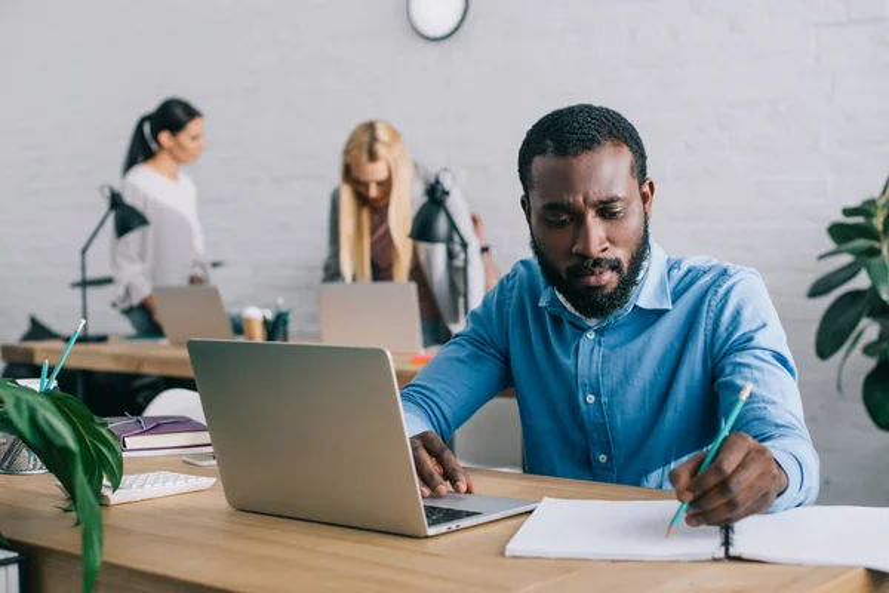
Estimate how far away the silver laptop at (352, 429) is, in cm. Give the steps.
Endpoints: (220, 481), (533, 501)
Physical span: about 33.9 cm
Span in the image = sqrt((533 - 220)^2 + (501 - 481)^2) = 314 px
Focal length: about 1110 px
Depth = focal length * physical span / span in the image = 1110 * 33.9 / 314 = 119.8 cm
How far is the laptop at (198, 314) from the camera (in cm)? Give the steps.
Endpoints: (157, 315), (228, 315)
Physical span: about 24.6 cm
Span in the image = 228 - 157 = 71 px
Depth = focal length * physical span / span in the image = 1110 * 24.6 / 71 = 384.6 cm
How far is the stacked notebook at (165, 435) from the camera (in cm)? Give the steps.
Endpoints: (115, 435), (209, 433)
Physical span: about 15.2 cm
Span in the image = sqrt((209 - 115)^2 + (435 - 433)^2) = 94 px
Depth = focal length * physical span / span in the image = 1110 * 15.2 / 94 = 179.5 cm
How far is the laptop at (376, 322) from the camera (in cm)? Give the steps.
Endpoints: (318, 318), (420, 318)
Physical span: about 30.1 cm
Span in the image = 420 - 318 = 102 px
Depth = focal length * physical span / span in the image = 1110 * 30.1 / 102 = 327.6 cm
